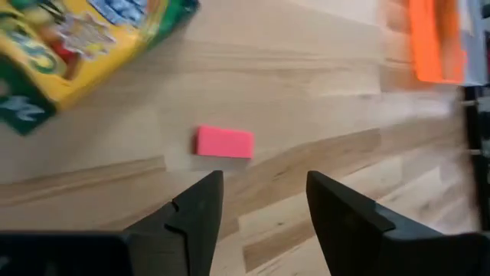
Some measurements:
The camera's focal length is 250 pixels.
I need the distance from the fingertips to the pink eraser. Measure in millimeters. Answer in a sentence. The gap is 89 mm.
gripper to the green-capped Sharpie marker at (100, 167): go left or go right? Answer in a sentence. I don't see the green-capped Sharpie marker anywhere in the frame.
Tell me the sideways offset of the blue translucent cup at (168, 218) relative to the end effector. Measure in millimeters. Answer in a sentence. There isn't a blue translucent cup in this view.
